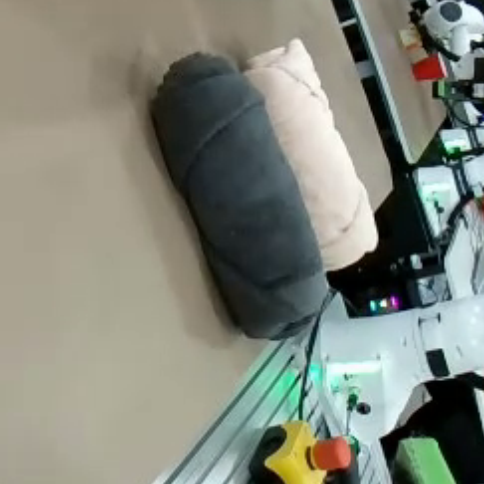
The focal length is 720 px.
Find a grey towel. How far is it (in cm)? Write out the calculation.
Position in the image: (234, 196)
Edges: (191, 215), (294, 173)
Size in pixels = √((294 - 191)² + (215 - 173)²) = 111 px
True size ≈ 8.0 cm
Distance = focal length · true size / size in pixels = 720 · 8.0 / 111 = 51.9 cm
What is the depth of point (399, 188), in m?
1.997
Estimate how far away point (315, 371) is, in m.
1.015
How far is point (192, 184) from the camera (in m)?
0.499
